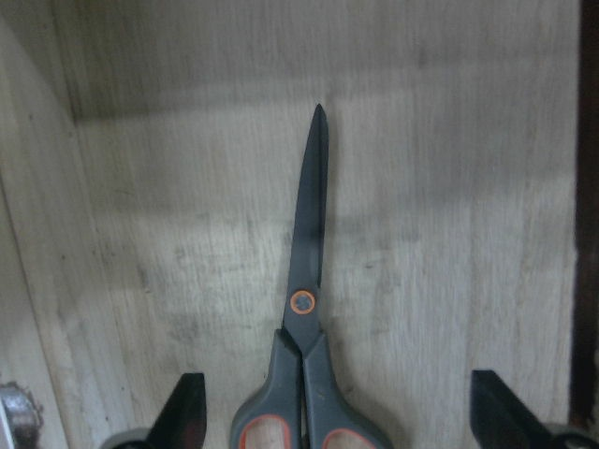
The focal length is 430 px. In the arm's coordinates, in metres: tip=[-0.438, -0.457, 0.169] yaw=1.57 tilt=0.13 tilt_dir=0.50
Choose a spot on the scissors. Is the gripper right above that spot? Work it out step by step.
Scissors: at (300, 371)
Going straight down, the gripper lands at: (326, 342)
Offset right in the picture ~ -0.011 m
Offset up in the picture ~ -0.016 m
Picture right, in the arm's axes = (cos(yaw), sin(yaw)) = (cos(1.57), sin(1.57)) = (0.001, 1.000)
Picture up, in the arm's axes = (-sin(yaw), cos(yaw)) = (-1.000, 0.001)
Move = offset right * picture right + offset up * picture up = -0.011 * (0.001, 1.000) + (-0.016) * (-1.000, 0.001) = (0.016, -0.011) m
Goal = tip + move = (-0.438, -0.457) + (0.016, -0.011) = (-0.422, -0.468) m
Distance to move = sqrt(0.016**2 + (-0.011)**2) = 0.019 m
Lined up (within 0.02 m)? 0.019 < 0.02, so yes
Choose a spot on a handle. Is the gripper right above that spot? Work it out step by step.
Handle: at (277, 401)
Going straight down, the gripper lands at: (326, 342)
Offset right in the picture ~ -0.022 m
Offset up in the picture ~ -0.029 m
Picture right, in the arm's axes = (cos(yaw), sin(yaw)) = (cos(1.57), sin(1.57)) = (0.001, 1.000)
Picture up, in the arm's axes = (-sin(yaw), cos(yaw)) = (-1.000, 0.001)
Move = offset right * picture right + offset up * picture up = -0.022 * (0.001, 1.000) + (-0.029) * (-1.000, 0.001) = (0.029, -0.022) m
Goal = tip + move = (-0.438, -0.457) + (0.029, -0.022) = (-0.409, -0.479) m
Distance to move = sqrt(0.029**2 + (-0.022)**2) = 0.036 m
Lined up (within 0.02 m)? 0.036 >= 0.02, so no
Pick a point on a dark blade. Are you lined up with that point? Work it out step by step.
Dark blade: at (309, 231)
Going straight down, the gripper lands at: (326, 342)
Offset right in the picture ~ -0.007 m
Offset up in the picture ~ 0.049 m
Picture right, in the arm's axes = (cos(yaw), sin(yaw)) = (cos(1.57), sin(1.57)) = (0.001, 1.000)
Picture up, in the arm's axes = (-sin(yaw), cos(yaw)) = (-1.000, 0.001)
Move = offset right * picture right + offset up * picture up = -0.007 * (0.001, 1.000) + 0.049 * (-1.000, 0.001) = (-0.049, -0.007) m
Goal = tip + move = (-0.438, -0.457) + (-0.049, -0.007) = (-0.487, -0.464) m
Distance to move = sqrt((-0.049)**2 + (-0.007)**2) = 0.049 m
Lined up (within 0.02 m)? 0.049 >= 0.02, so no
